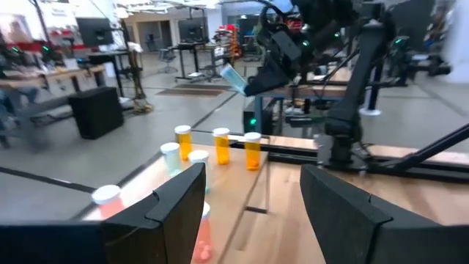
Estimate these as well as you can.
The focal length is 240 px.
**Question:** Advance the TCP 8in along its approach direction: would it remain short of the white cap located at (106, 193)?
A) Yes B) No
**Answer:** B

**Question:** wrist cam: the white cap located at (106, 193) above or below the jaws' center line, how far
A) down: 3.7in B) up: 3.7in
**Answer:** A

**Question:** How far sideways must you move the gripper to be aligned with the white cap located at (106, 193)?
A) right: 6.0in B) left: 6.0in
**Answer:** B

